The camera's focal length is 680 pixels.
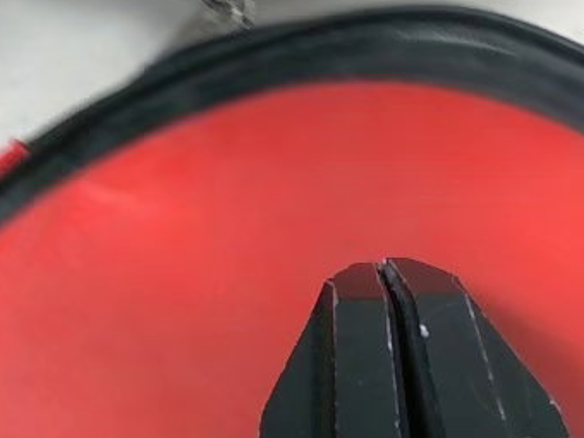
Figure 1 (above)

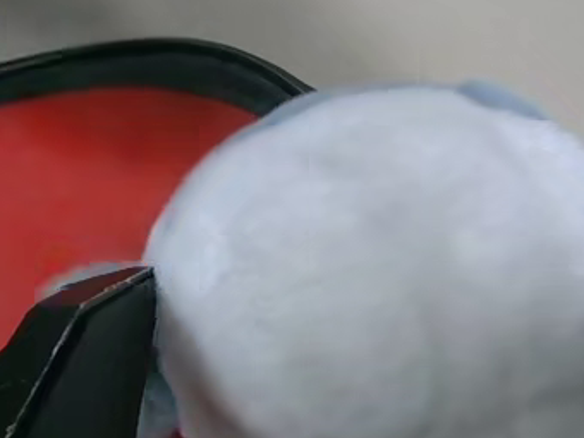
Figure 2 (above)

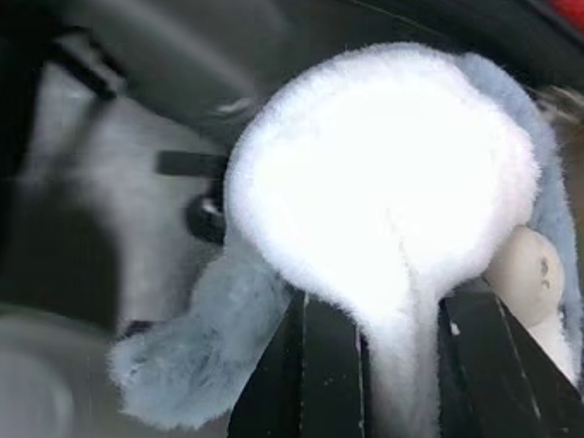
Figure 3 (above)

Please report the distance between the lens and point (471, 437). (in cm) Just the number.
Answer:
6.7
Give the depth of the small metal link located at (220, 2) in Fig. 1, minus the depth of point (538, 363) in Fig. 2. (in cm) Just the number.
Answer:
9.4
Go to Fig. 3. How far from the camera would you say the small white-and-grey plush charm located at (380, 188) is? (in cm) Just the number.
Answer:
8.2
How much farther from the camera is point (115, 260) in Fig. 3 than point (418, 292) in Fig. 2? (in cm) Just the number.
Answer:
76.6
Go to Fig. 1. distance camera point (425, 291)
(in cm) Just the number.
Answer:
8.1
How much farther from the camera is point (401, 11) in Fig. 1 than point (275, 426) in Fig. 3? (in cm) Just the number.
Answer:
7.6
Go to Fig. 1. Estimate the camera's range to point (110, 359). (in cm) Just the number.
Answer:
11.0
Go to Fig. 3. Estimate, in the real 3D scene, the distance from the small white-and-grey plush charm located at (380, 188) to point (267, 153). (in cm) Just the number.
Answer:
1.5
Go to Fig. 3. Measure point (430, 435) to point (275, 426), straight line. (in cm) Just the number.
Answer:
1.9
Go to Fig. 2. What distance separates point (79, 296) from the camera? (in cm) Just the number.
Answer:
8.1
